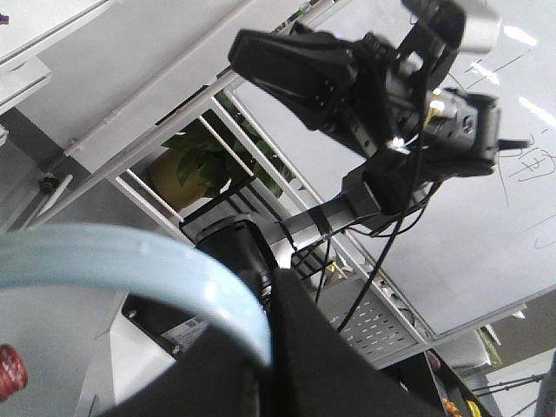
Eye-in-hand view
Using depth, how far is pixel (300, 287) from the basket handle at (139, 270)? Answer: 0.044 metres.
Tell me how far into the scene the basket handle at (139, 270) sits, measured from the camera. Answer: 0.070 metres.
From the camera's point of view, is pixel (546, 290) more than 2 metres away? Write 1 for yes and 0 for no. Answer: 0
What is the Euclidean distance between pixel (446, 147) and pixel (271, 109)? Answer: 0.756 metres.
